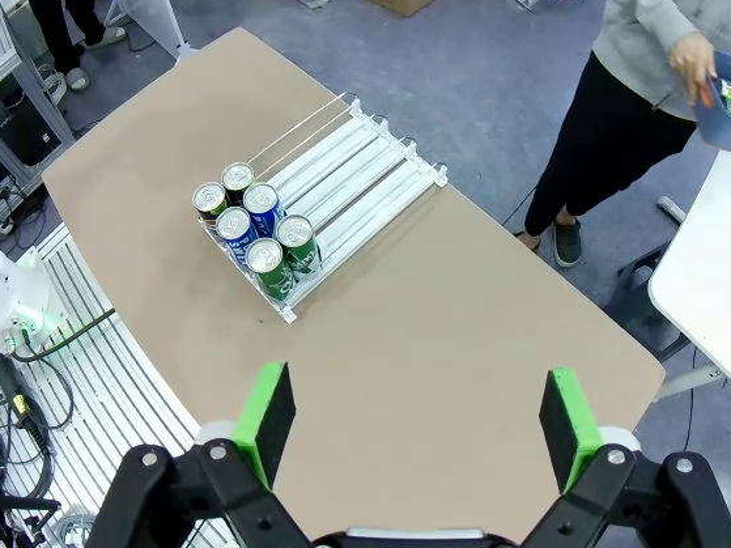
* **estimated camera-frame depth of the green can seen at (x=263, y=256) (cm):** 61.7
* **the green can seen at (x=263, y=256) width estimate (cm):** 4.5
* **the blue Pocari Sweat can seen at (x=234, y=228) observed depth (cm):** 63.2
